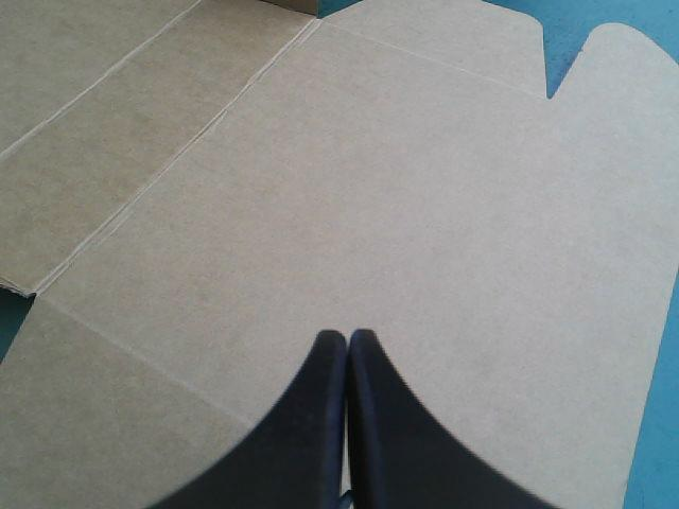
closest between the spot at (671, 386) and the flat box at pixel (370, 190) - the spot at (671, 386)
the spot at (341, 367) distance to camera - 9.9 cm
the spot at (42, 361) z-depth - 24.9 cm
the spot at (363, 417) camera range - 8.3 cm
